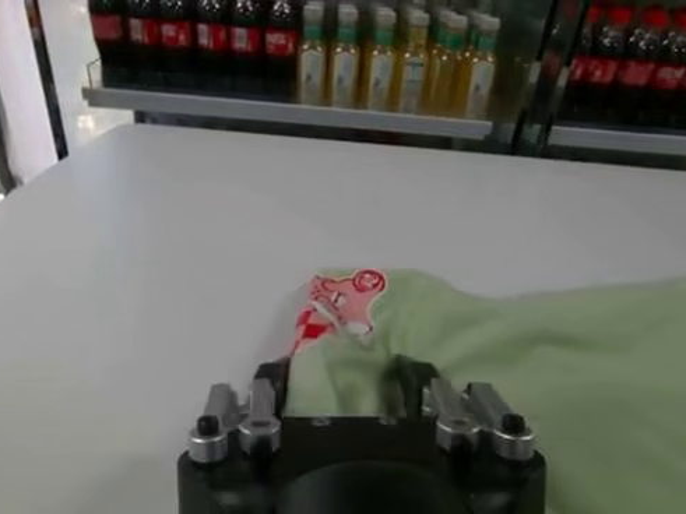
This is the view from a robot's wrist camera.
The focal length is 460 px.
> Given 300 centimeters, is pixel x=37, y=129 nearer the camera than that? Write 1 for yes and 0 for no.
1
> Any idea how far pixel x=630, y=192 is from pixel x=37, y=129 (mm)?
1916 millimeters
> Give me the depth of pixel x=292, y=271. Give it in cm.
31.8 centimeters
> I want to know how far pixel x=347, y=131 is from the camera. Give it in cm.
119.3 centimeters
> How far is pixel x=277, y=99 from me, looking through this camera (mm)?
1005 millimeters
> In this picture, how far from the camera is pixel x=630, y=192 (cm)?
52.1 centimeters
